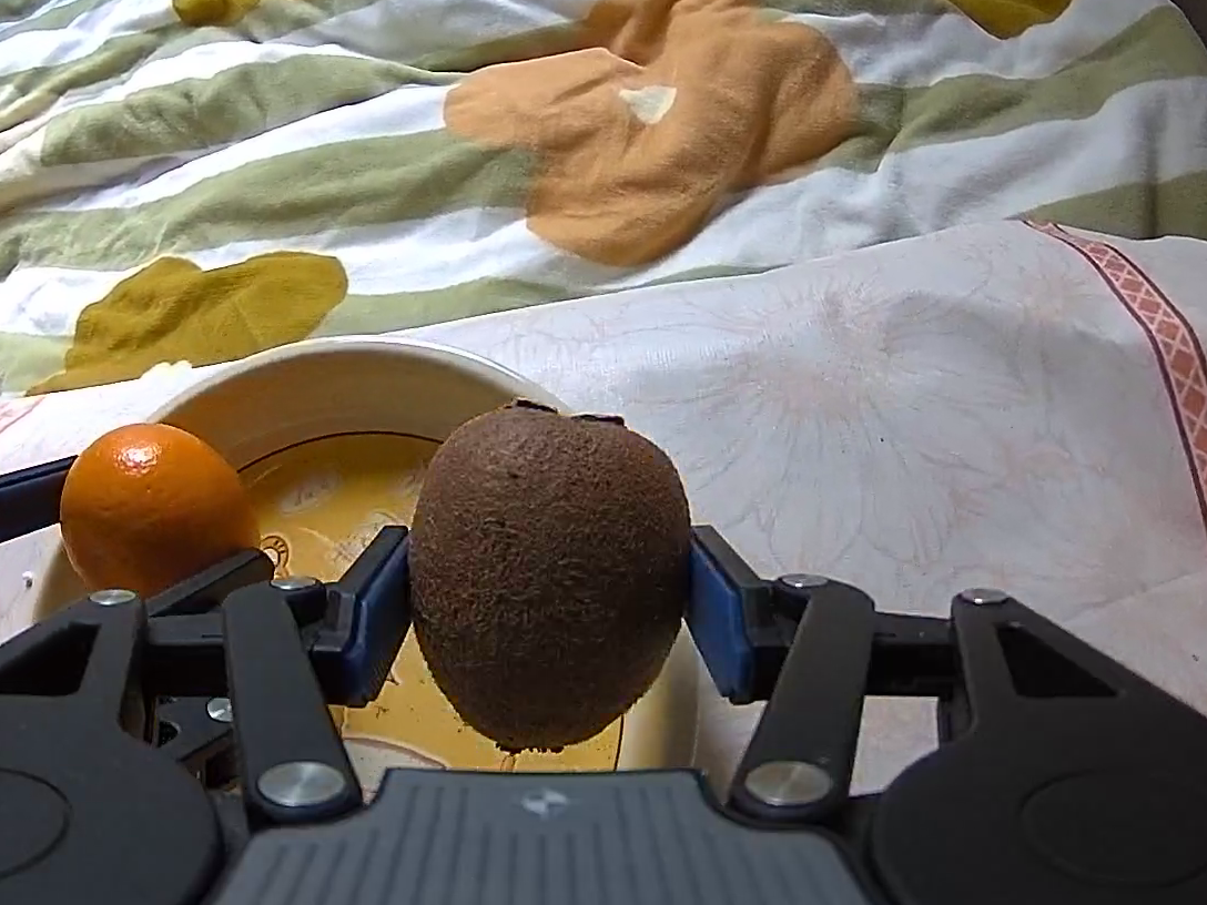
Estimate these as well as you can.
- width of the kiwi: 42 millimetres
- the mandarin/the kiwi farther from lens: The mandarin
